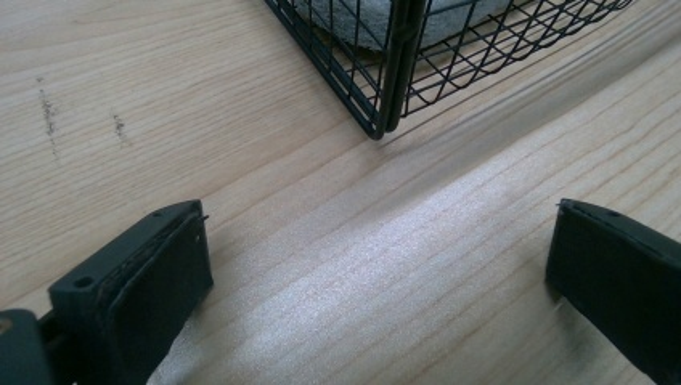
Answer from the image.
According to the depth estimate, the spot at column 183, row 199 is 0.108 meters from the camera.
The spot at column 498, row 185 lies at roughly 0.110 meters from the camera.
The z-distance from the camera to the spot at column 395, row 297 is 0.095 meters.
